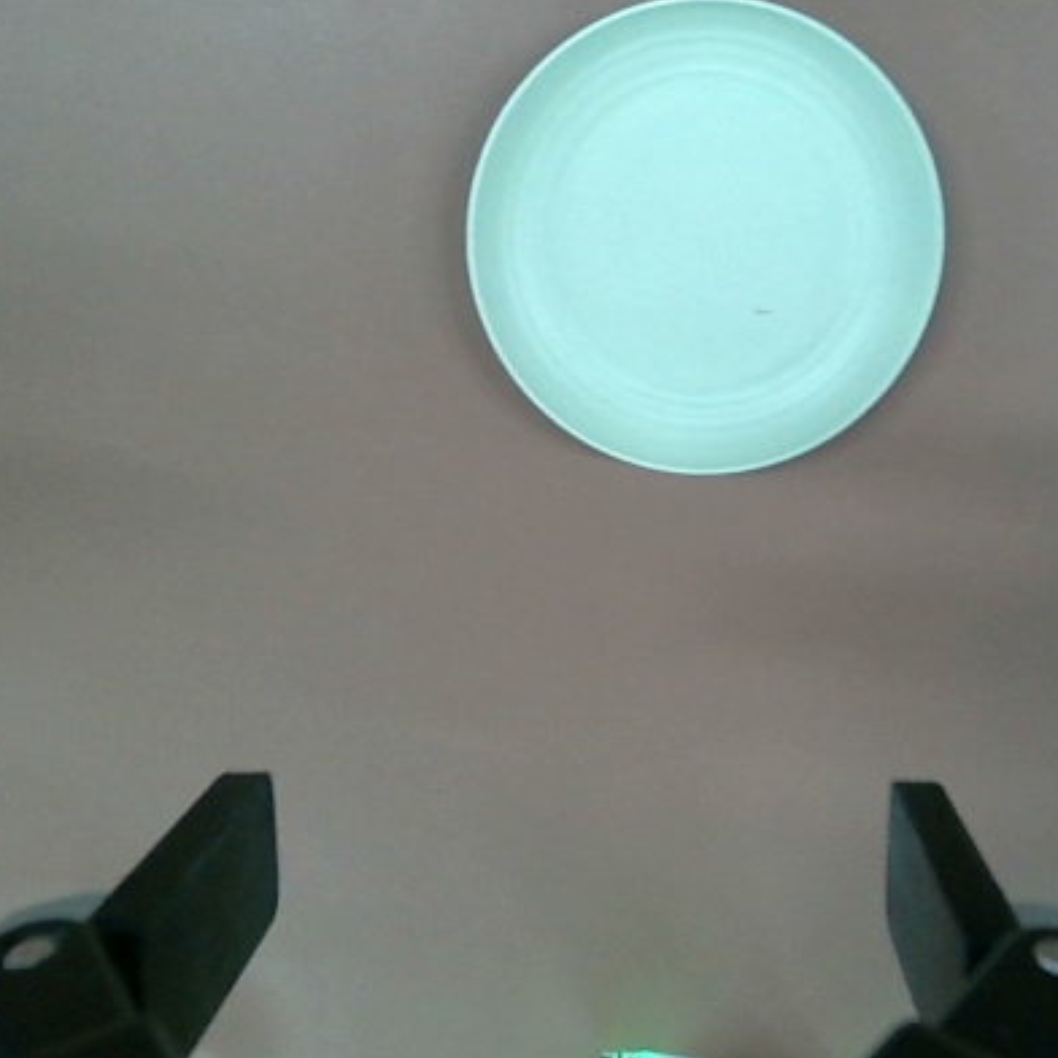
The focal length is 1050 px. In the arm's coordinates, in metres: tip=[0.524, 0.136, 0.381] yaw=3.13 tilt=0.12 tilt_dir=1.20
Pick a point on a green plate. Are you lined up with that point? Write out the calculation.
Green plate: at (703, 214)
Going straight down, the gripper lands at: (662, 371)
Offset right in the image ≈ 0.021 m
Offset up in the image ≈ 0.078 m
Image right, in the arm's axes = (cos(yaw), sin(yaw)) = (cos(3.13), sin(3.13)) = (-1.000, 0.012)
Image up, in the arm's axes = (-sin(yaw), cos(yaw)) = (-0.012, -1.000)
Move = offset right * image right + offset up * image up = 0.021 * (-1.000, 0.012) + 0.078 * (-0.012, -1.000) = (-0.022, -0.078) m
New position = tip + move = (0.524, 0.136) + (-0.022, -0.078) = (0.502, 0.058) m
Length of the move = sqrt((-0.022)^2 + (-0.078)^2) = 0.081 m
Lined up (within 0.02 m)? 0.081 >= 0.02, so no
